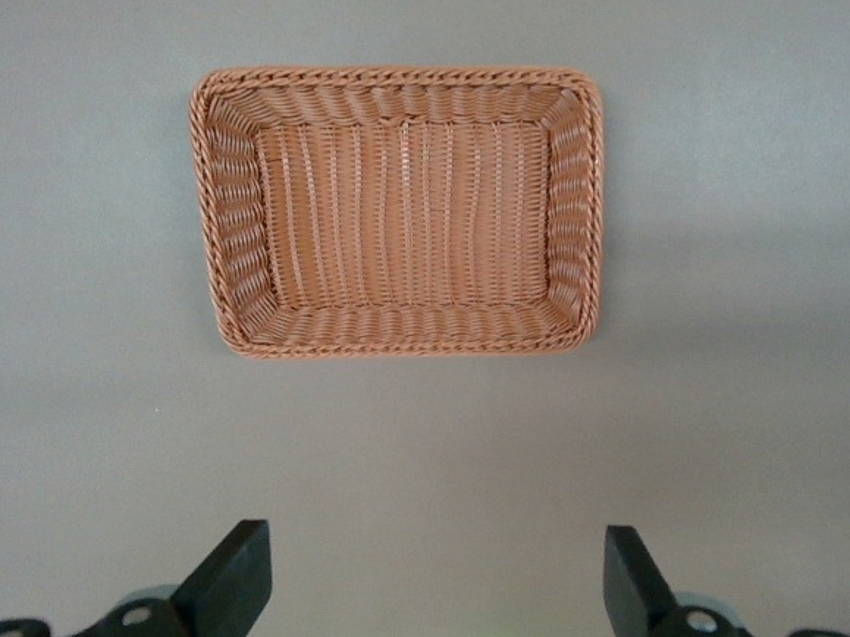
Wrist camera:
Looking at the image, is the wicker basket at (398, 74) situated on the gripper's left or right?
A: left B: right
A
What distance along the pointing axis separates the jaws from the wicker basket at (398, 74)?
A: 73.0 cm B: 21.4 cm C: 32.2 cm D: 48.5 cm
C
